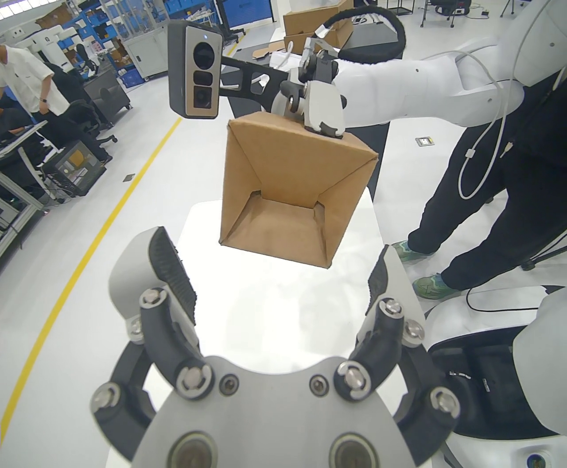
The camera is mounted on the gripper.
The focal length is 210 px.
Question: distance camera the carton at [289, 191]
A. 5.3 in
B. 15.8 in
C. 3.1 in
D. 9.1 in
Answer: A.

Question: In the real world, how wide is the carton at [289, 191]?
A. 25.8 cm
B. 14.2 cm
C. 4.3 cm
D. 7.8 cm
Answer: D.

